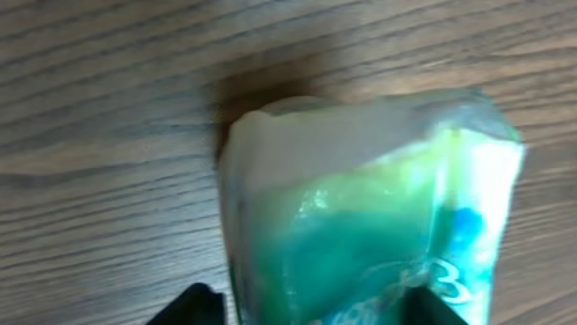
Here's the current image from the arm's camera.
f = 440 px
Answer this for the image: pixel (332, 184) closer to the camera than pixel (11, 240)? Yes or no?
yes
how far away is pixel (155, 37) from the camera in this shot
approximately 15.4 cm
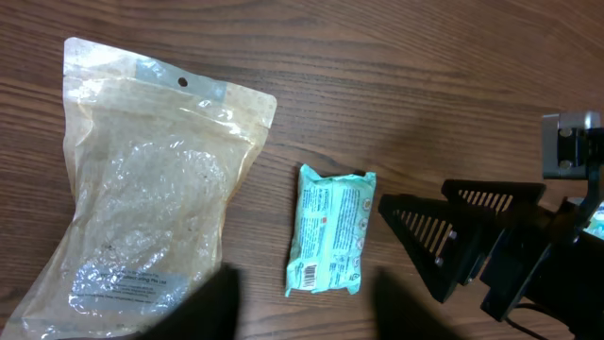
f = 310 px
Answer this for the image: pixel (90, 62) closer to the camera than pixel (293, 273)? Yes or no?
yes
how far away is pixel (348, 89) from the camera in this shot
approximately 30.8 cm
